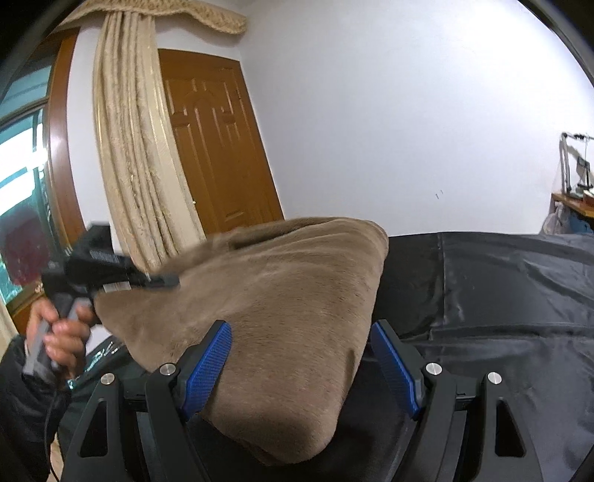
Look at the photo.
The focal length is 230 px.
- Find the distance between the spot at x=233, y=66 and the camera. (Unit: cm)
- about 141.2 centimetres
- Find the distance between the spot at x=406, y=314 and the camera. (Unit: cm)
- about 23.5 centimetres
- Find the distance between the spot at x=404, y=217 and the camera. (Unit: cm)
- about 150.6 centimetres
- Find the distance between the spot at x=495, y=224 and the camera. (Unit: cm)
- about 115.7 centimetres
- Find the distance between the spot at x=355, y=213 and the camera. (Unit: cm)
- about 168.3 centimetres
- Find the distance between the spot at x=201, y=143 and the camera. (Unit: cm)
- about 130.0 centimetres
